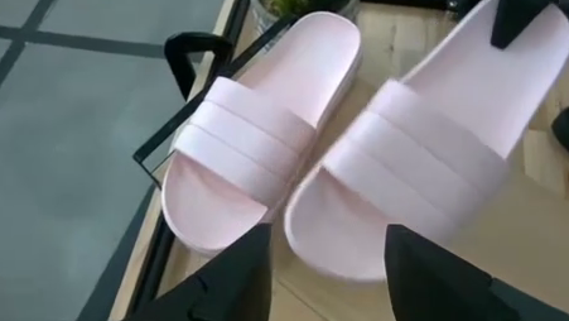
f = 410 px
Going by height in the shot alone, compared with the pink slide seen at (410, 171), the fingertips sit lower.
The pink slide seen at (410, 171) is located 0.143 m from the end effector's fingertips.
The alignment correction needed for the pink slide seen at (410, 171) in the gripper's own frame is 0.055 m right and 0.025 m down.
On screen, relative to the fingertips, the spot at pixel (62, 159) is higher.
